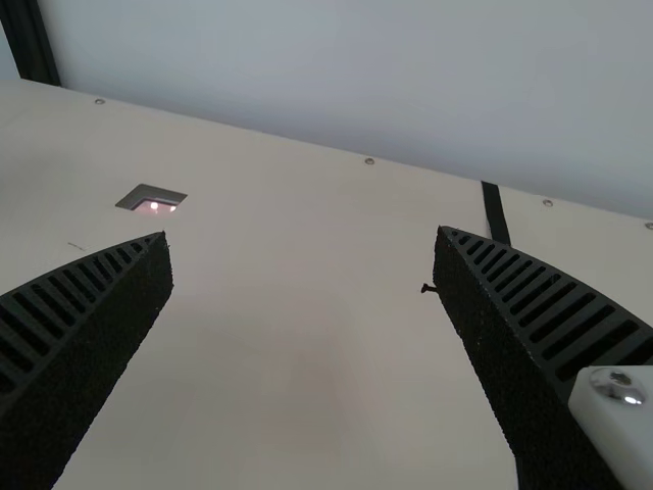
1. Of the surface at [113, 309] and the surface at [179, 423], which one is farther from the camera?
the surface at [179, 423]
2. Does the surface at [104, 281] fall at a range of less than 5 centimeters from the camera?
no
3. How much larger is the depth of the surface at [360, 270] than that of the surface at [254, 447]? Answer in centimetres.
14.4 centimeters
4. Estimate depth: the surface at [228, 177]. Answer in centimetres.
50.5 centimeters
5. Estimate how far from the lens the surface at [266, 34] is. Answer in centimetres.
56.4 centimeters
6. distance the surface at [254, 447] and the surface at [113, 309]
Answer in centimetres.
20.8 centimeters
